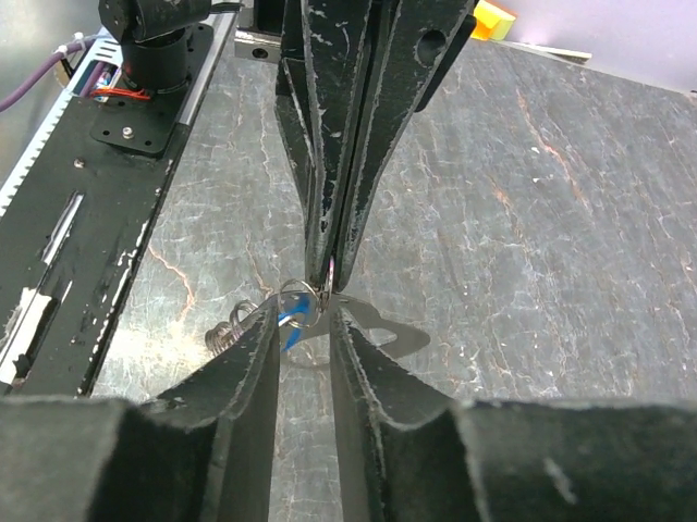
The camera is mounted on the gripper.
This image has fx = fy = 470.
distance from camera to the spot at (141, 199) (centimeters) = 40.9
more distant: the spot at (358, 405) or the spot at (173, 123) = spot at (173, 123)
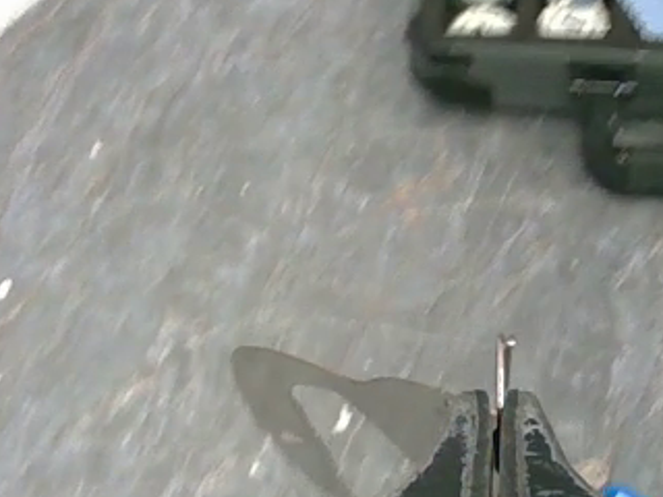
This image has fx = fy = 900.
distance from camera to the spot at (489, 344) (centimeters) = 44.0
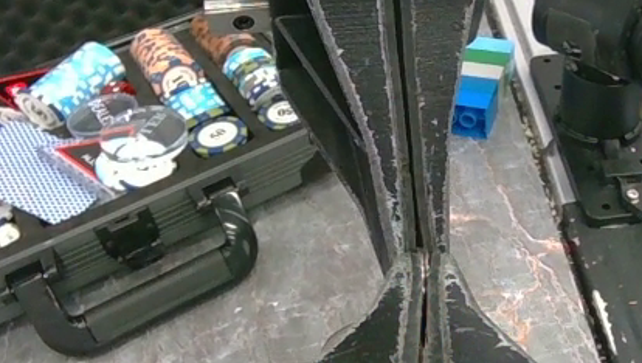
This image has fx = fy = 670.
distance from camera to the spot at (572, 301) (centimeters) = 40.0
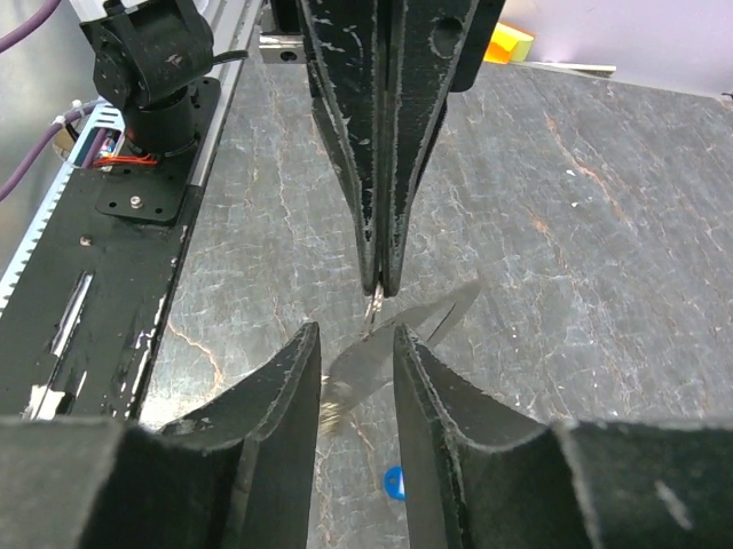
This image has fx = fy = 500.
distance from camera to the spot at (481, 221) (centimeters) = 49.5
